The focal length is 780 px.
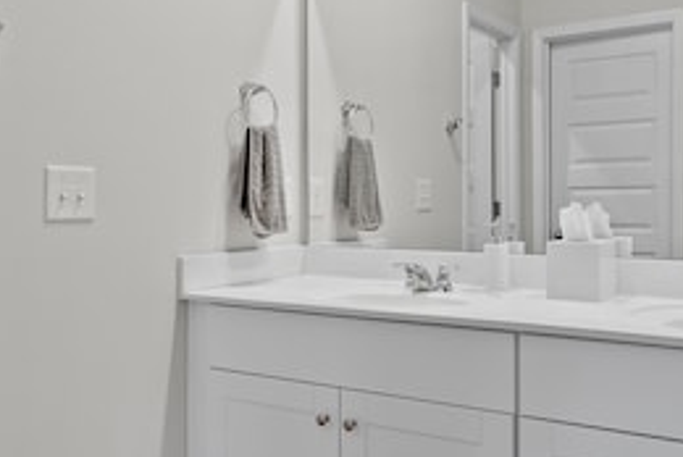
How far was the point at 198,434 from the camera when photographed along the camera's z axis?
2128 mm

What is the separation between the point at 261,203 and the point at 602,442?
1197 millimetres

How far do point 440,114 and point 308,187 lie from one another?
52 centimetres

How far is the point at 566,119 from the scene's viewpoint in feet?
6.76

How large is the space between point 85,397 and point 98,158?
0.57 meters

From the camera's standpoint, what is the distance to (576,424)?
4.86 feet

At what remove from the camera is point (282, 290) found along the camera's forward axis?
7.09ft

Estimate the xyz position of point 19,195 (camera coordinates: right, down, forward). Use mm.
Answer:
(-692, -73, 1745)

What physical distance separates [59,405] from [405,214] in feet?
3.62

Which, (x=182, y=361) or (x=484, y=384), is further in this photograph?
(x=182, y=361)

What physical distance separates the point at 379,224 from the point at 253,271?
1.39 feet

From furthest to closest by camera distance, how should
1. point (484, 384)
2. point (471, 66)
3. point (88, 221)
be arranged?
point (471, 66)
point (88, 221)
point (484, 384)

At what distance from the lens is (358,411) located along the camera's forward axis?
5.87 ft

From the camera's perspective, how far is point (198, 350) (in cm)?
213

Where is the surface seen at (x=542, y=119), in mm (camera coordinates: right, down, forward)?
(559, -302, 2101)

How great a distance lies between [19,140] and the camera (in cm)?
174

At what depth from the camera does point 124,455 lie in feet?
6.54

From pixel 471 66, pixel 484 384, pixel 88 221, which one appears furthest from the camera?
pixel 471 66

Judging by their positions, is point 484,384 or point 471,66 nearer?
point 484,384

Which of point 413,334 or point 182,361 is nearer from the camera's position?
point 413,334

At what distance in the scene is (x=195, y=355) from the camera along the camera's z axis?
2.14 meters

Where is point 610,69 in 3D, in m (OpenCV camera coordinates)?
(0.71, -0.42, 1.99)

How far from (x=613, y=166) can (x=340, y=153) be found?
0.90 metres
